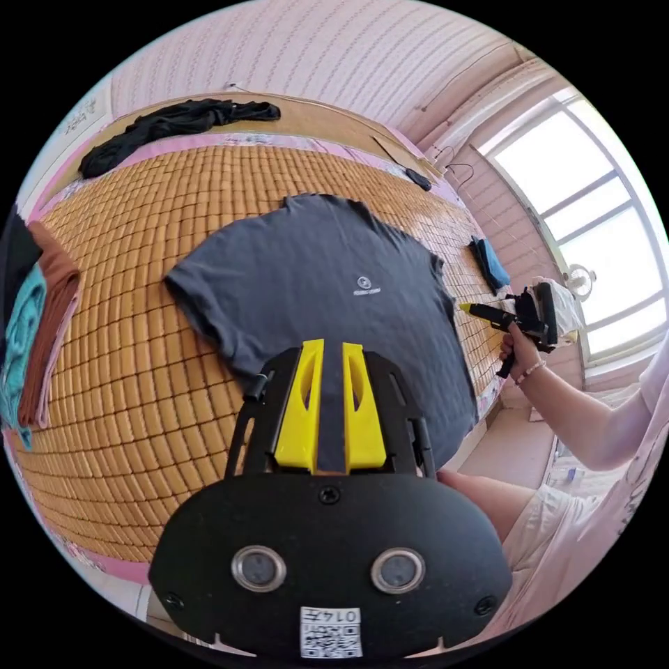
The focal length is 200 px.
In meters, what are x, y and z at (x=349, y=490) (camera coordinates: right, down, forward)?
(0.004, 0.043, 0.046)

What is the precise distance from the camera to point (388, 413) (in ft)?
0.25

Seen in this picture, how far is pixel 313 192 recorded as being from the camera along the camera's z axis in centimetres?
39.6

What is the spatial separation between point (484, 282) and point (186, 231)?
103.4cm

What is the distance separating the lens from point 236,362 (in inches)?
8.85

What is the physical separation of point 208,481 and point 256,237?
383 mm

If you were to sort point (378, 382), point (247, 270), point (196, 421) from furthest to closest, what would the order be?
point (247, 270)
point (196, 421)
point (378, 382)

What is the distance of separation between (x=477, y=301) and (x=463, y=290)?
9.4 centimetres

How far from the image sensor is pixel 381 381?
9.1 cm

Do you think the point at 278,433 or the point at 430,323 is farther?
the point at 430,323

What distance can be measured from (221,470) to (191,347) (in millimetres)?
169

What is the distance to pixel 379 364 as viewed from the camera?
0.333ft

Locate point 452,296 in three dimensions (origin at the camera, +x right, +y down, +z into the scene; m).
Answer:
(0.356, -0.133, 0.529)

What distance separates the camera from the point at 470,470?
110.5 centimetres

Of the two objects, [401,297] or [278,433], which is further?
[401,297]

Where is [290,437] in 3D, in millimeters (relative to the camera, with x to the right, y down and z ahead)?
(-17, 37, 67)

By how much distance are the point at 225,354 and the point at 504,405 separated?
2.49 meters

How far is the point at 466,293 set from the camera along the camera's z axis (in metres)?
0.58

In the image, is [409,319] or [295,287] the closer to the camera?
[295,287]

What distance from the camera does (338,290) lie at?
34.8 centimetres

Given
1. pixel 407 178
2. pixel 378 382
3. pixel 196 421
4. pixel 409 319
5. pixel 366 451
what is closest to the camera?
pixel 366 451

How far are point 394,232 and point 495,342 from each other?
57.0 centimetres

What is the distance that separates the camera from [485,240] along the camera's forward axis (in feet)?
2.29
